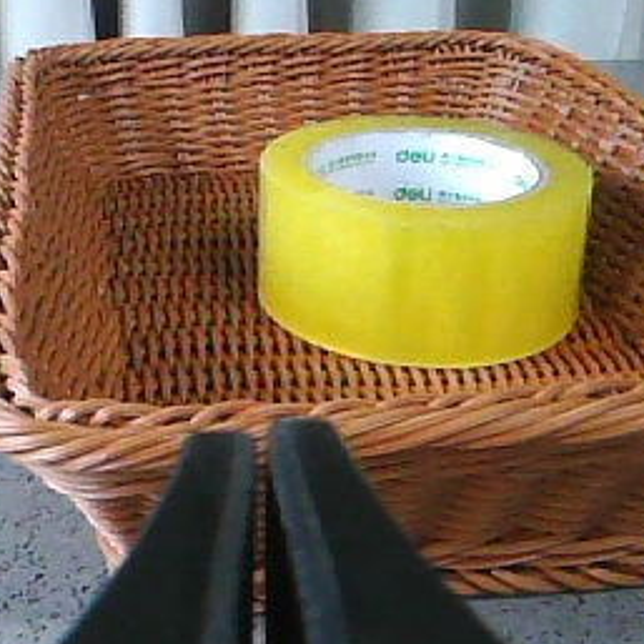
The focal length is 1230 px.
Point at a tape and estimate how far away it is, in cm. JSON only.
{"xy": [422, 239], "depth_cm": 36.5}
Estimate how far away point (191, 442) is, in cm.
11.0
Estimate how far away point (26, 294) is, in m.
0.32
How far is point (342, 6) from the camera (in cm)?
78.5
